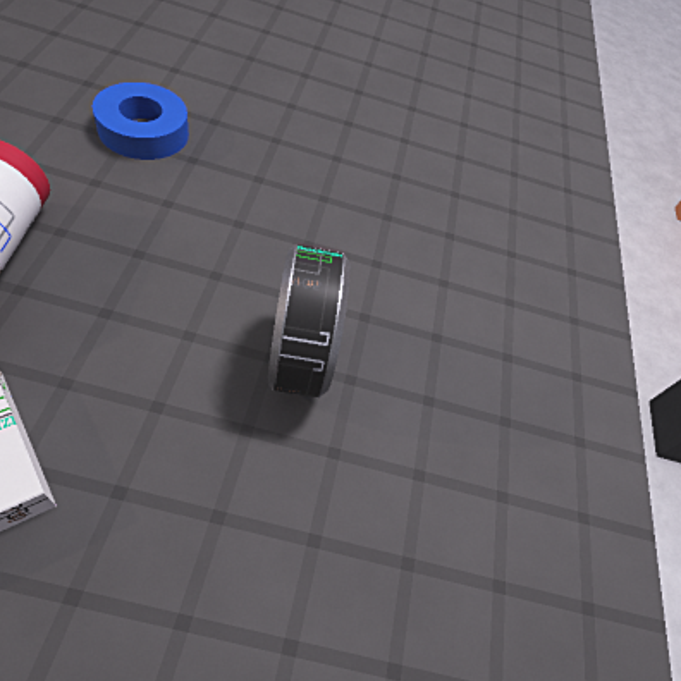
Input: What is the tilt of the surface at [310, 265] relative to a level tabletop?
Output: 7 degrees
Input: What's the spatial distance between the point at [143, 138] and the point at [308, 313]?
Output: 0.238 m
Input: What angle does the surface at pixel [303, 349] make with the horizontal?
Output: 57 degrees
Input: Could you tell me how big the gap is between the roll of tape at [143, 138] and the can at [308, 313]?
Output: 0.171 m
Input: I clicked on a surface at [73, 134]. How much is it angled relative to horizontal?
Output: 0 degrees
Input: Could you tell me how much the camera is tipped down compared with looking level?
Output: 53 degrees
